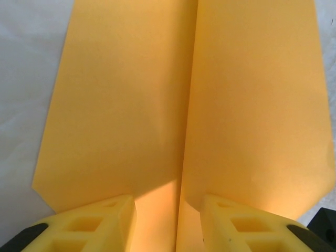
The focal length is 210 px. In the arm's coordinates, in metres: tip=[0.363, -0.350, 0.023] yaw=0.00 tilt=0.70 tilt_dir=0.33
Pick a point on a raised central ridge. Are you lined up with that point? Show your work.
Raised central ridge: pixel (190, 79)
Going straight down, the gripper lands at: (159, 198)
Error right in the image ~ 0.020 m
Error up in the image ~ 0.054 m
Image right, in the arm's axes = (cos(yaw), sin(yaw)) = (cos(0.00), sin(0.00)) = (1.000, 0.000)
Image up, in the arm's axes = (-sin(yaw), cos(yaw)) = (0.000, 1.000)
Move = error right * image right + error up * image up = 0.020 * (1.000, 0.000) + 0.054 * (0.000, 1.000) = (0.020, 0.054) m
Target = tip + move = (0.363, -0.350) + (0.020, 0.054) = (0.383, -0.296) m
Length of the move = sqrt(0.020**2 + 0.054**2) = 0.058 m
Lined up (within 0.02 m)? 0.058 >= 0.02, so no
